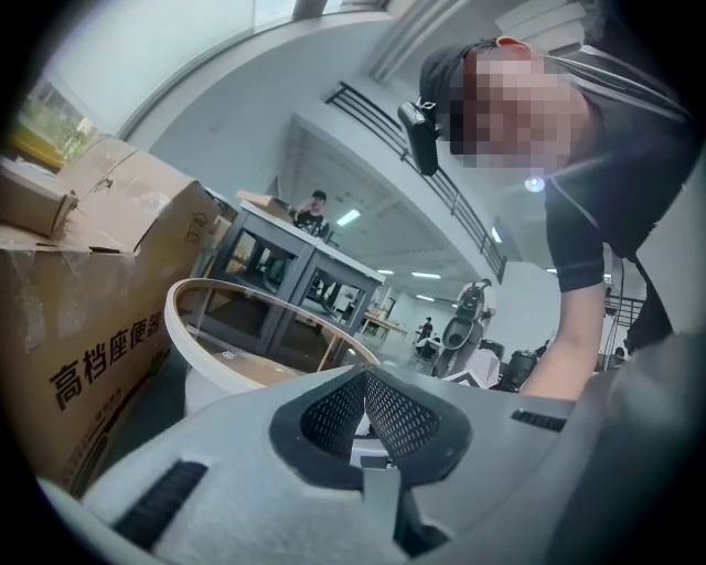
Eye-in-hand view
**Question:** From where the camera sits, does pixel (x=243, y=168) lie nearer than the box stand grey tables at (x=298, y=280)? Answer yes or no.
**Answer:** no

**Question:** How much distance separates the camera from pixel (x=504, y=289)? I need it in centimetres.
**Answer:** 400.3 centimetres

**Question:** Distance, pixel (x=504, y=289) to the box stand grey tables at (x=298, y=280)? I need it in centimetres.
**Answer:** 564.5 centimetres

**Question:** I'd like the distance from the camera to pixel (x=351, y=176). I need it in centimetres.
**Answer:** 276.8 centimetres

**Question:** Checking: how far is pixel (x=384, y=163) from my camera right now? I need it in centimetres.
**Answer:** 212.1 centimetres

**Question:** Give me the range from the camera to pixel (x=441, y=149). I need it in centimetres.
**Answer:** 279.8 centimetres

